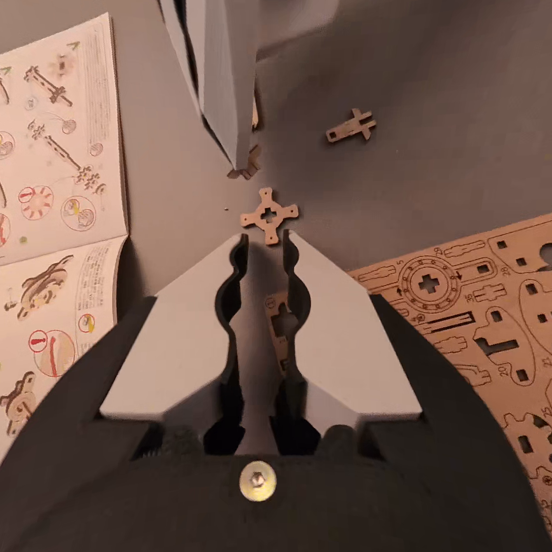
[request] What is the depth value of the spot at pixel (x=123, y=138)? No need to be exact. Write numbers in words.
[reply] eighteen centimetres
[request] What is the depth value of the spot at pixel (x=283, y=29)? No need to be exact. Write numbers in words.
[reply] eleven centimetres
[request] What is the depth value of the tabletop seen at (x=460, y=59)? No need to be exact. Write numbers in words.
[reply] fifteen centimetres
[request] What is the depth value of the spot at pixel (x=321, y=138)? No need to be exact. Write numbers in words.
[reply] sixteen centimetres
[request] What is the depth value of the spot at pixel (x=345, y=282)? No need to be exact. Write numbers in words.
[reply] ten centimetres
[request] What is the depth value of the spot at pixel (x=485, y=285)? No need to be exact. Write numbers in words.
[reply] thirteen centimetres
